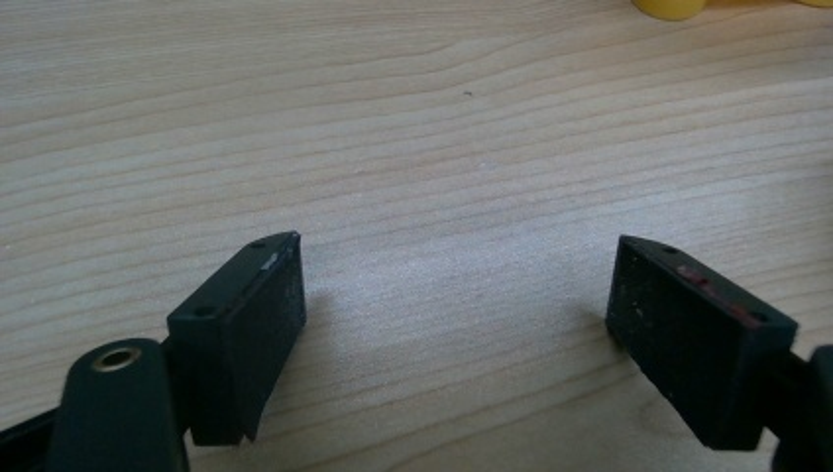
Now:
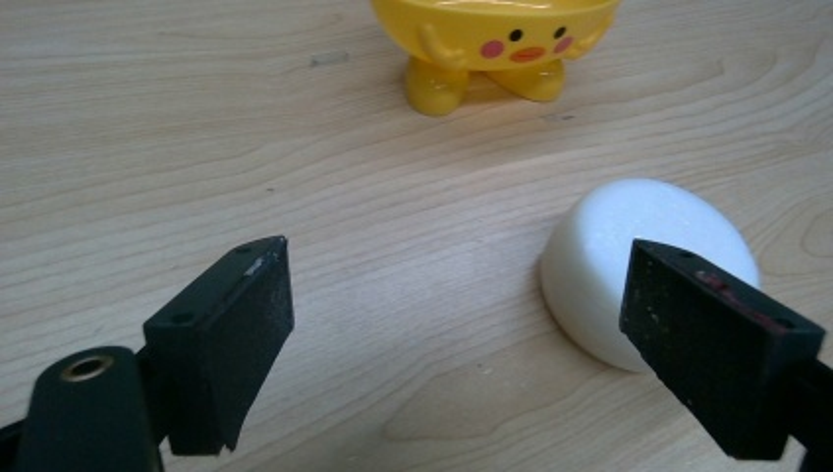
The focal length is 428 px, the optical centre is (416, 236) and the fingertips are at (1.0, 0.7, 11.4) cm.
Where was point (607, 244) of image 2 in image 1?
out of view
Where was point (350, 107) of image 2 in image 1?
[558, 5]
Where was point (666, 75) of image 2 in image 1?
out of view
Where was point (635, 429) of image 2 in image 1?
out of view
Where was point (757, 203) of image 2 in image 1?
out of view
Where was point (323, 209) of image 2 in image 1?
[534, 121]
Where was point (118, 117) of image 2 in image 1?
[294, 4]
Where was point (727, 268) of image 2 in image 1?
out of view
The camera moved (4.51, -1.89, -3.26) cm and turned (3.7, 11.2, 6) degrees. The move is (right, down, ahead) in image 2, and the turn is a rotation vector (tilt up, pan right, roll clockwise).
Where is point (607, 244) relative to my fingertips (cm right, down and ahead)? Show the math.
Same point in image 1: out of view, so can't triangulate
Estimated depth: about 13.6 cm
Right of the camera = (x - centre x) * depth / focal length = (607 - 416) * 13.6 / 428 = 6.1 cm
Down from the camera = (y - centre y) * depth / focal length = (244 - 236) * 13.6 / 428 = 0.3 cm
From the fingertips = (right, down, depth) - fingertips = (6.1, 0.3, 13.6) - (1.0, 0.7, 11.4) = (5.1, -0.4, 2.2) cm
Between the fingers? no
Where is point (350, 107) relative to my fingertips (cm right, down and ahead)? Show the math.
Same point in image 1: (558, 5)
Lens distortion: small
Without the rotation = (558, 5) rotated by (-3.7, -11.2, -6) degrees = (445, 39)
Disparity in x = 445 - 350 = 95 px
Pixels from centre = 445 - 416 = 29 px
Depth = (focal length * move right - pixels from centre * move ahead) / disparity = (428 * 4.51 - 29 * (-3.26)) / 95 = (1930.28 - (-94.54)) / 95 = 2024.82 / 95 = 21.3 cm
Right of the camera = (x - centre x) * depth / focal length = (350 - 416) * 21.3 / 428 = -3.3 cm
Down from the camera = (y - centre y) * depth / focal length = (107 - 236) * 21.3 / 428 = -6.4 cm
From the fingertips = (right, down, depth) - fingertips = (-3.3, -6.4, 21.3) - (1.0, 0.7, 11.4) = (-4.3, -7.1, 9.9) cm
Between the fingers? no
